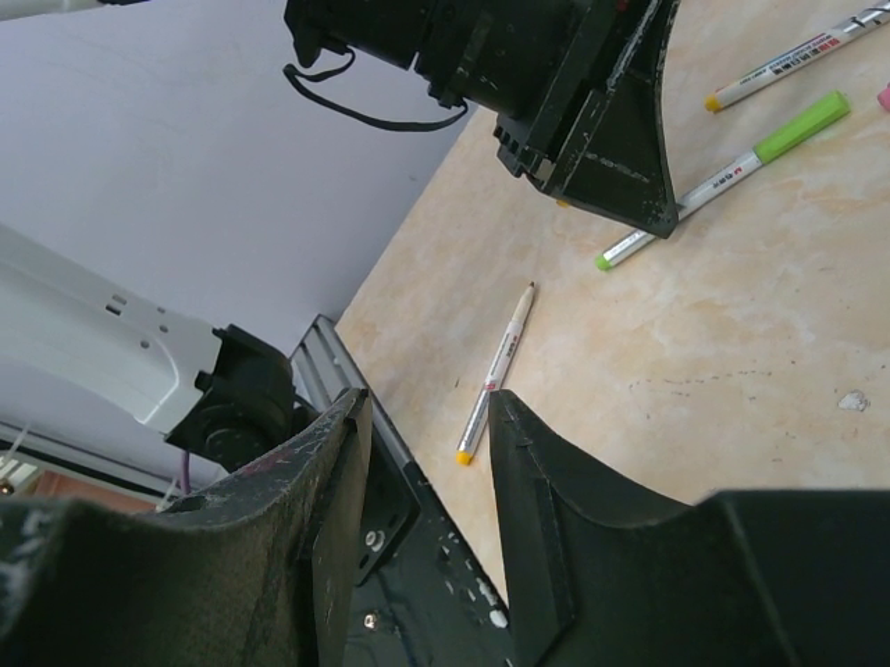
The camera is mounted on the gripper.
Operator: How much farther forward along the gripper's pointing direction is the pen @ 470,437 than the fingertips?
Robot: 95 mm
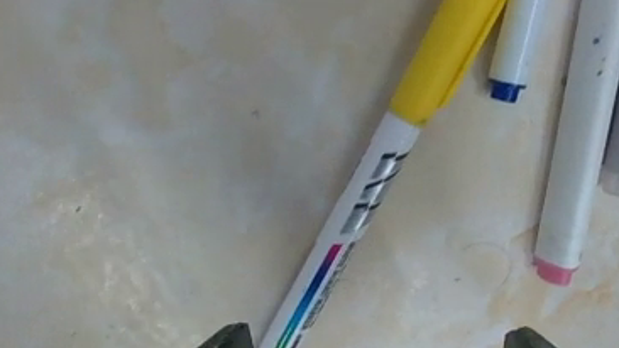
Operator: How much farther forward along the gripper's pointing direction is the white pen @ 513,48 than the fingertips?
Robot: 62 mm
